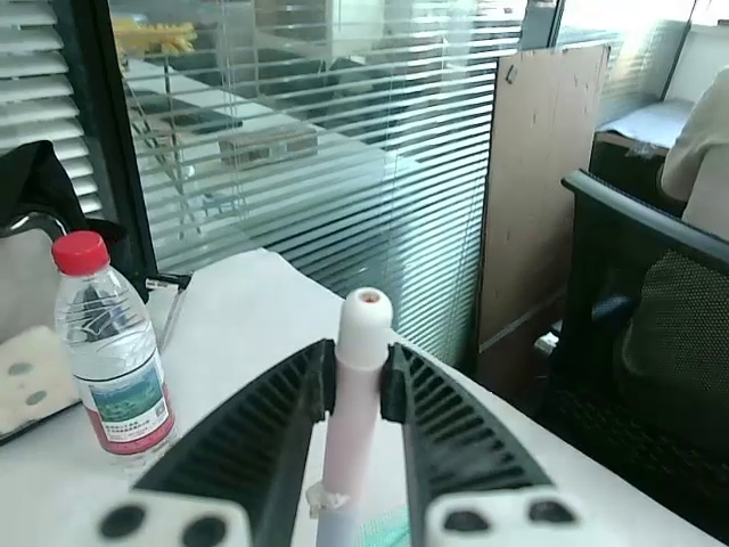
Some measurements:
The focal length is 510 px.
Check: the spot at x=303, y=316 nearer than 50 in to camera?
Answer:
Yep
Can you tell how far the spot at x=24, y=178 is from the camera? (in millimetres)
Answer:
~424 mm
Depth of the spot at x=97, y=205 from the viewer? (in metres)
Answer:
~0.606 m
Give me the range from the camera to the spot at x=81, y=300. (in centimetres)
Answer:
~35.0 cm
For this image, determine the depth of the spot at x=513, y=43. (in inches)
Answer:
~39.6 in
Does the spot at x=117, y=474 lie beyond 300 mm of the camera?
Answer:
Yep
